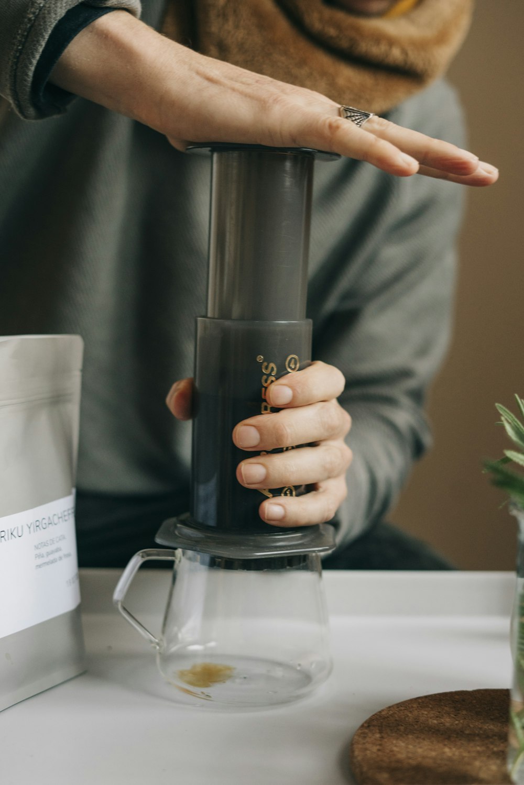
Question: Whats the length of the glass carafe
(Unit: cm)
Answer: 14.5

